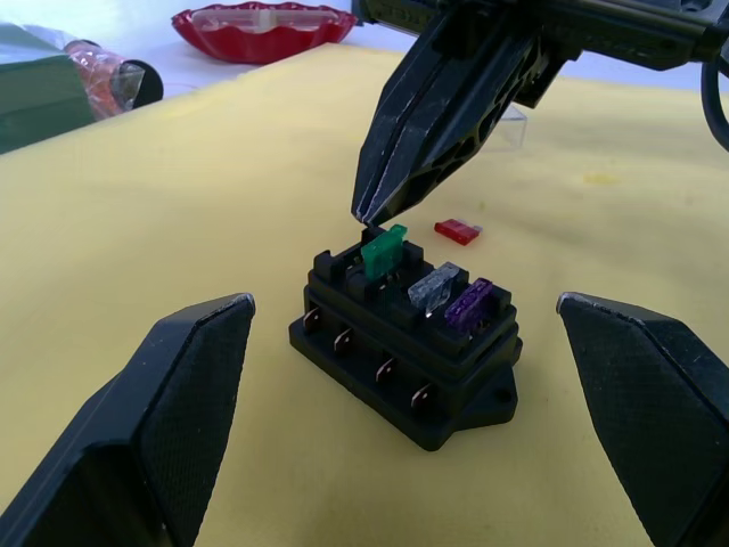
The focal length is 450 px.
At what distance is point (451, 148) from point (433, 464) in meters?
0.09

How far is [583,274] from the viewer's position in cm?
19.5

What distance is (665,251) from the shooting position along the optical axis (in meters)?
0.21

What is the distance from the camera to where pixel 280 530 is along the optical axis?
10.7 centimetres

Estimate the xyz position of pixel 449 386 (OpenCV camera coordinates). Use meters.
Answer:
(0.025, 0.032, 0.124)

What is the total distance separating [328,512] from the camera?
0.370 feet

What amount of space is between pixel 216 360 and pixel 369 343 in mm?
69

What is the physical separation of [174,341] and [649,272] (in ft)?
0.66

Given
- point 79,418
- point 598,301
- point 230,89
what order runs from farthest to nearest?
point 230,89 > point 598,301 > point 79,418

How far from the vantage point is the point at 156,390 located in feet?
0.20

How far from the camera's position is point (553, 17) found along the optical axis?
0.13 meters

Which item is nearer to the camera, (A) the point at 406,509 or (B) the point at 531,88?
(A) the point at 406,509

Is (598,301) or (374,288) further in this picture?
(374,288)

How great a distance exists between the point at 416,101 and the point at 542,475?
110mm

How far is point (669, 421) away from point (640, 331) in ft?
0.05

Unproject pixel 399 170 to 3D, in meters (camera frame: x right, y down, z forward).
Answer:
(0.012, -0.029, 0.129)

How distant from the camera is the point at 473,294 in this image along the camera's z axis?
0.13 meters

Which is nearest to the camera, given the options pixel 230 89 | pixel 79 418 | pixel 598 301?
pixel 79 418

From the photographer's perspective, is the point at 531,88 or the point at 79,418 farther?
the point at 531,88

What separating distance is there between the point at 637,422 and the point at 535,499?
5.4 cm

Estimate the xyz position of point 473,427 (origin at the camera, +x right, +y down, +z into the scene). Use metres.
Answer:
(0.035, 0.048, 0.135)

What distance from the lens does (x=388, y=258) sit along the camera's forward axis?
14.3cm

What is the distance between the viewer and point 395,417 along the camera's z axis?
0.13m
